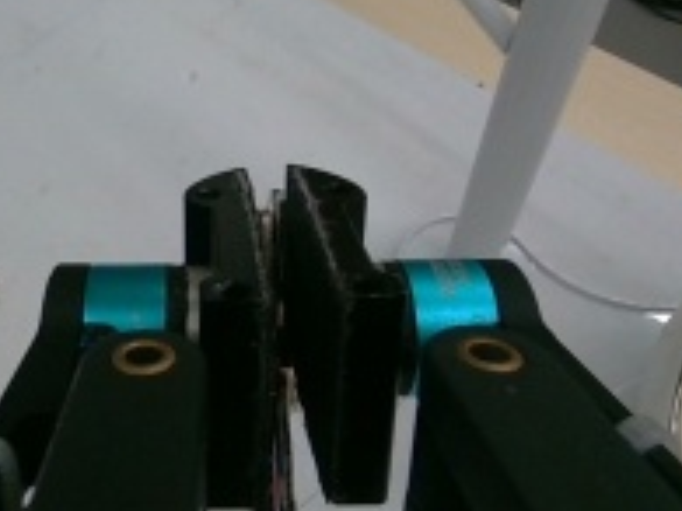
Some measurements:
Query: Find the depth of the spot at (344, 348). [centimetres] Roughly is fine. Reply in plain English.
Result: Estimated at 8 centimeters.
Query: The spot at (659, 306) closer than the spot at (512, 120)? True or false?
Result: false
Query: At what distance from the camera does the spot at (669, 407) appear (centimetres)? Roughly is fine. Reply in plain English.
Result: About 24 centimeters from the camera.
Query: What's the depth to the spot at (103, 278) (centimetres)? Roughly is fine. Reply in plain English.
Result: The camera is 9 centimeters from the spot at (103, 278).
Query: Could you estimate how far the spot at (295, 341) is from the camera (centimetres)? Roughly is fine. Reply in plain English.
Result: About 10 centimeters from the camera.
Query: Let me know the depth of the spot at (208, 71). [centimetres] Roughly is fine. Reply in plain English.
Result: About 40 centimeters from the camera.
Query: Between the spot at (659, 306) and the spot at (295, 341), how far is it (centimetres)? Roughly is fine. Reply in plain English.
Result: I'd say 26 centimeters.
